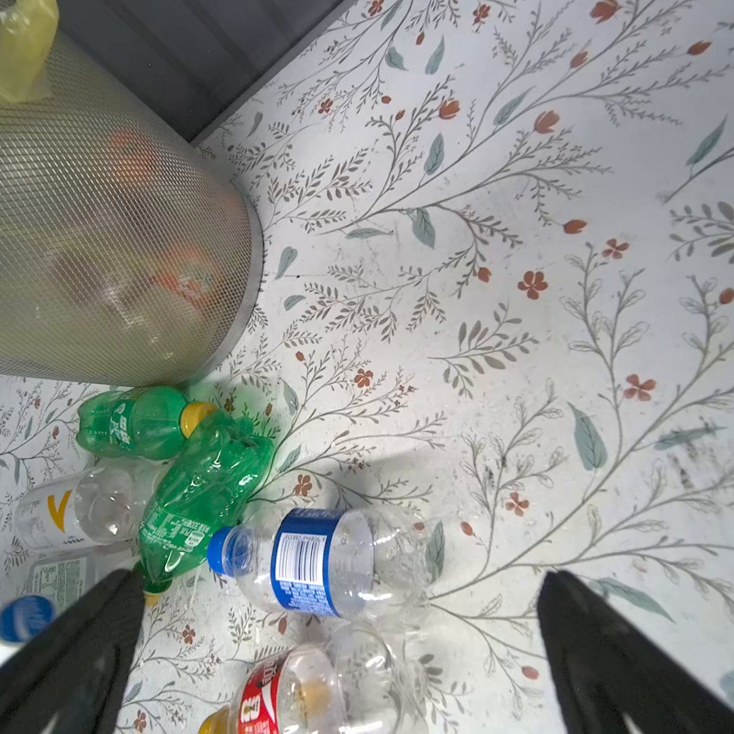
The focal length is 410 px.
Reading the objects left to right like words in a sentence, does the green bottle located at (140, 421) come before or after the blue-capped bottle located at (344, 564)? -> Before.
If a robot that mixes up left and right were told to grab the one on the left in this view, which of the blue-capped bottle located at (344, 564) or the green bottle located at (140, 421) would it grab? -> The blue-capped bottle.
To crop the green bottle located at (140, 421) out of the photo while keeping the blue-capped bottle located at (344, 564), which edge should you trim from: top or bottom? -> Top.
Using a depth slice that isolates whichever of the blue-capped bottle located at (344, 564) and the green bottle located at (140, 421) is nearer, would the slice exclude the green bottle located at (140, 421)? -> Yes.
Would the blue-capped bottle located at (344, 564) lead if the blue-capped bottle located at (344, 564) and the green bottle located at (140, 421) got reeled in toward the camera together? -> Yes.
